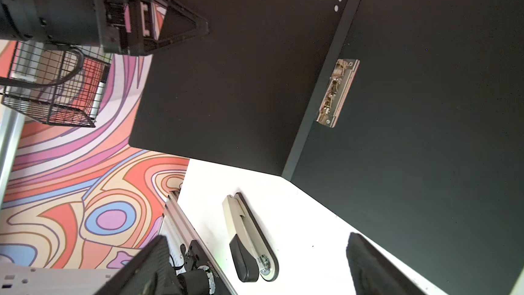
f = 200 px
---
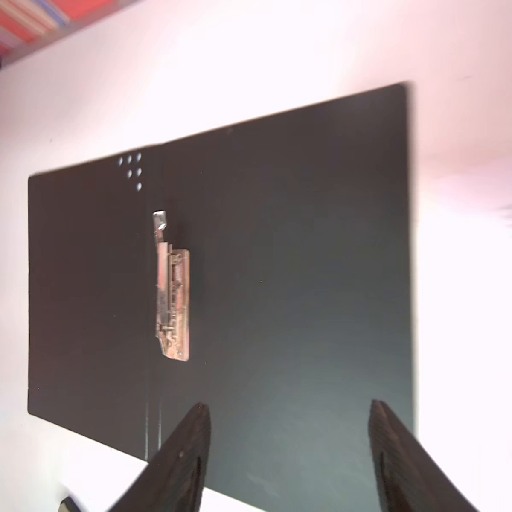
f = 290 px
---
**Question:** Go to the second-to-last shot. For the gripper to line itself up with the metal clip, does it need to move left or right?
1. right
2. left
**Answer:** 1

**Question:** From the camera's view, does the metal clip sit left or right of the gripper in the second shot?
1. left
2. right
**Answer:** 1

